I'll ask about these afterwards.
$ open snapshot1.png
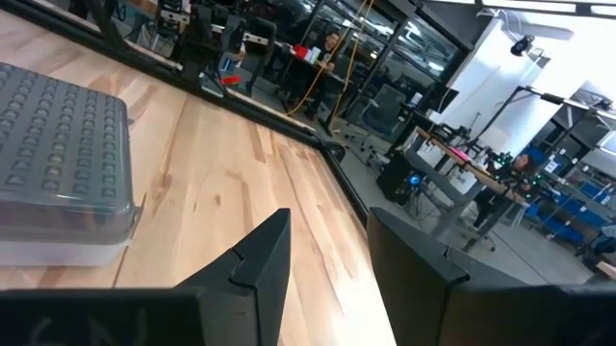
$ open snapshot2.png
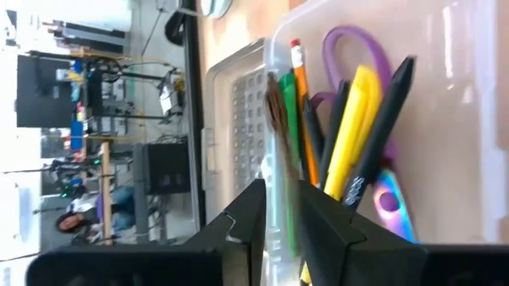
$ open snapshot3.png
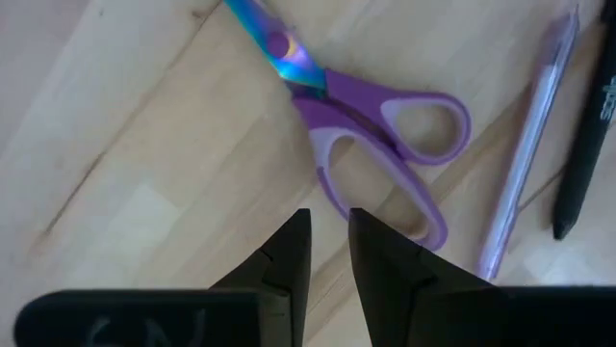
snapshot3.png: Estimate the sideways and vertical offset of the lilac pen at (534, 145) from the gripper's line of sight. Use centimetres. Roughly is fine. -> Right 9 centimeters, up 2 centimeters
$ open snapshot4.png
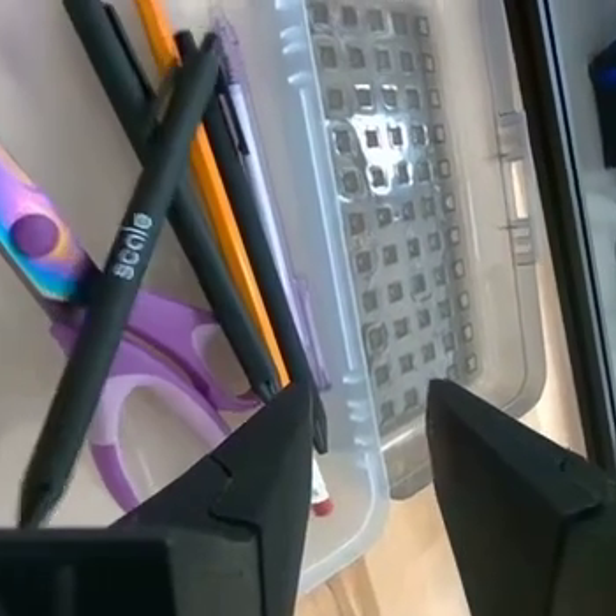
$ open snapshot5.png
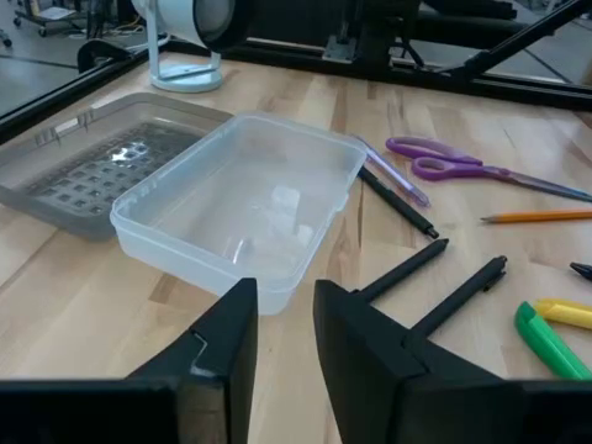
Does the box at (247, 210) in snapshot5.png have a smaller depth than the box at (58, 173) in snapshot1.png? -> No
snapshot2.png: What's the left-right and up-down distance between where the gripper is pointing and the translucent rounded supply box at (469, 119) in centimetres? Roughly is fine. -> Right 10 centimeters, up 2 centimeters
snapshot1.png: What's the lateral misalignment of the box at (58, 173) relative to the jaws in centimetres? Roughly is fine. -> Left 19 centimeters
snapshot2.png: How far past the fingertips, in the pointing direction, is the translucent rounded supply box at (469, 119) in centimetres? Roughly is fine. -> 3 centimeters
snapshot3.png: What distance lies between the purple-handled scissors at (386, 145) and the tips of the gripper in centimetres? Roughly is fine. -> 6 centimeters
